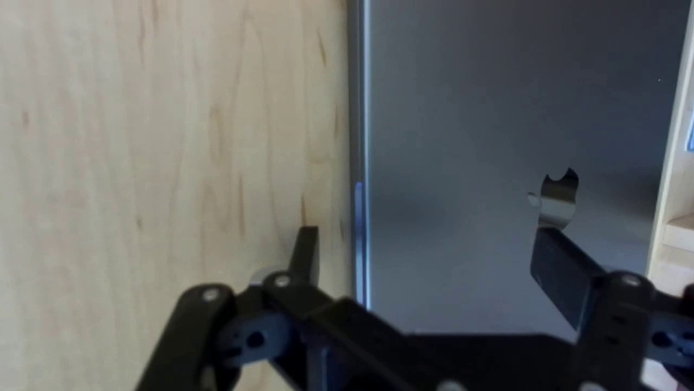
- Can you estimate how far the surface at (293, 296) is from the lid @ (461, 64)? Reply in plain English.
- The distance from the lid @ (461, 64) to the surface at (293, 296) is 13cm.
- Is it the case that the surface at (611, 323) is closer to the camera than the surface at (360, 250)? True or false?
- True.
- Camera distance of the lid @ (461, 64)? Reply in plain English.
- The lid @ (461, 64) lies at roughly 18cm from the camera.
- The surface at (104, 311) — depth? Reply in plain English.
- The estimated depth of the surface at (104, 311) from the camera is 13cm.
- Can you tell how far the surface at (293, 296) is from the camera? Reply in plain English.
- The surface at (293, 296) lies at roughly 11cm from the camera.
- Measure the surface at (611, 323) to the surface at (360, 250), straight line. Reply in plain English.
- distance from the surface at (611, 323) to the surface at (360, 250) is roughly 10cm
